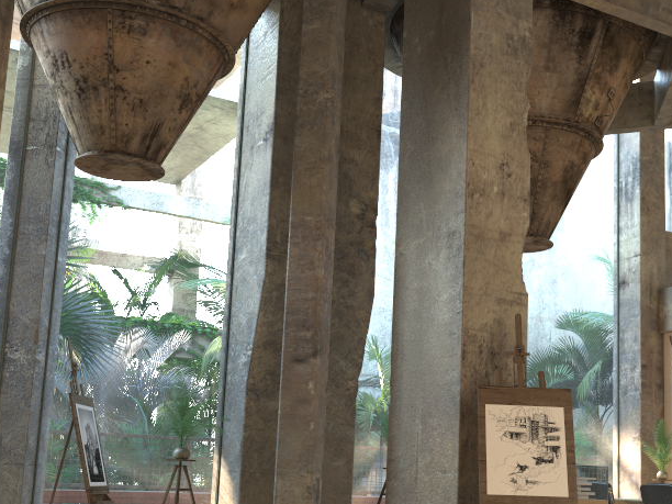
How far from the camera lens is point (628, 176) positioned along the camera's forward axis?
1581cm

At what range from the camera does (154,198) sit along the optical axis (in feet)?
156

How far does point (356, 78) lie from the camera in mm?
11431

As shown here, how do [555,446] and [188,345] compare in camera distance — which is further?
[188,345]

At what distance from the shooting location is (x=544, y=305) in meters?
58.1

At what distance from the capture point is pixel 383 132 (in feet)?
166

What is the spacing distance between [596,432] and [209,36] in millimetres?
48513

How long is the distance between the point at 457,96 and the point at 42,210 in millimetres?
5797

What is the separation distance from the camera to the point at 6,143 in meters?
51.1

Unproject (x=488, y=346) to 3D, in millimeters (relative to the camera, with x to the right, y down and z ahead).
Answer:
(1167, 725, 7313)

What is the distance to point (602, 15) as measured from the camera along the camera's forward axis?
10.7 m

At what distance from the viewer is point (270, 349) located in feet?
34.6

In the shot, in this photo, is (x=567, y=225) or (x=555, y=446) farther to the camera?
(x=567, y=225)

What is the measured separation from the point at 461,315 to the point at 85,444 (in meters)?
4.07

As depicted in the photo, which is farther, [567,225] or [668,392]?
[567,225]

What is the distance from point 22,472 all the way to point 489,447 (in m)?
6.25

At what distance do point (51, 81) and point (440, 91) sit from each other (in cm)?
374

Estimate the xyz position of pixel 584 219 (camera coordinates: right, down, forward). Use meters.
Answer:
(15.67, -2.09, 59.98)

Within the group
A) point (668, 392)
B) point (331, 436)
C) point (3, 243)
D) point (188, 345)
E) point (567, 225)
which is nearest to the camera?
point (331, 436)

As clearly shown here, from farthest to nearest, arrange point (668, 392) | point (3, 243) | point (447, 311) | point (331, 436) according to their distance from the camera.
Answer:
point (3, 243) > point (668, 392) > point (331, 436) > point (447, 311)

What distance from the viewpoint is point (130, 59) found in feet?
29.4

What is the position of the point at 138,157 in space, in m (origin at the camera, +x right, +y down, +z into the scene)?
(-1.79, -0.85, 9.13)

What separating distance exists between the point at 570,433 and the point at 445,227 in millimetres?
1936
